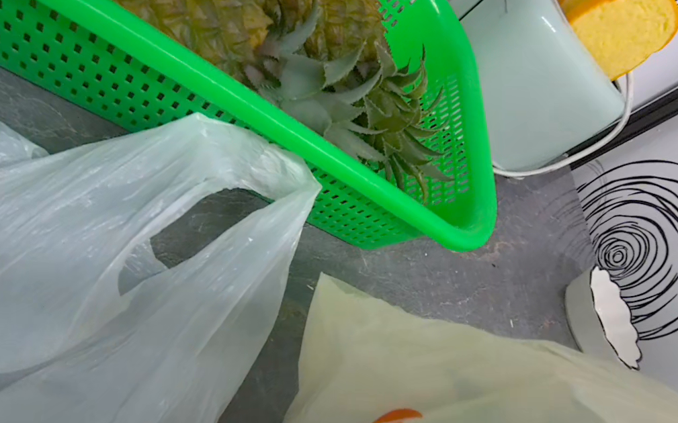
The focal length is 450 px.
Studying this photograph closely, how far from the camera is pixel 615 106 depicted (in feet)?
1.654

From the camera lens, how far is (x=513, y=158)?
0.556 m

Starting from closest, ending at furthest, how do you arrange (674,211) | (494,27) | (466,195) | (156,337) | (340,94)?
(156,337) < (340,94) < (466,195) < (494,27) < (674,211)

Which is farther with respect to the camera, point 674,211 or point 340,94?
point 674,211

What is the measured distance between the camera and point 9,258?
184mm

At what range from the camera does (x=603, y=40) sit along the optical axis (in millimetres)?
461

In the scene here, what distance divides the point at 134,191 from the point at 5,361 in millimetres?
79

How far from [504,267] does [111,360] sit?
1.432 feet

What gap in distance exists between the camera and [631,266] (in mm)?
754

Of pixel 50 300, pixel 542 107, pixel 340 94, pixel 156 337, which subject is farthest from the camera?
pixel 542 107

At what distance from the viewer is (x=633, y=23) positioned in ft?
1.456

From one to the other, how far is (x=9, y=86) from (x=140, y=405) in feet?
0.545

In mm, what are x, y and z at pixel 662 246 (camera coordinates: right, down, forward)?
(557, 58, 728)

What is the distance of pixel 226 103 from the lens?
20.6 cm

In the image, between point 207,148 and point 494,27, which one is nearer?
point 207,148

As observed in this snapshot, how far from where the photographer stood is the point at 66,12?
0.179 m

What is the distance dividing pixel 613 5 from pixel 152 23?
0.419m

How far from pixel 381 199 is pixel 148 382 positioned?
0.144 meters

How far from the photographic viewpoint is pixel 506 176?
62.7 centimetres

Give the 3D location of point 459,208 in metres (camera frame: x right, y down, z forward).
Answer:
(0.095, -0.001, 0.344)

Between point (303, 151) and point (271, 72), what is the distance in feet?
0.169

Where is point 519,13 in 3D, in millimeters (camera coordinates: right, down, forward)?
(172, -172, 430)

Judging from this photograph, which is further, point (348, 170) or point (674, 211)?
point (674, 211)
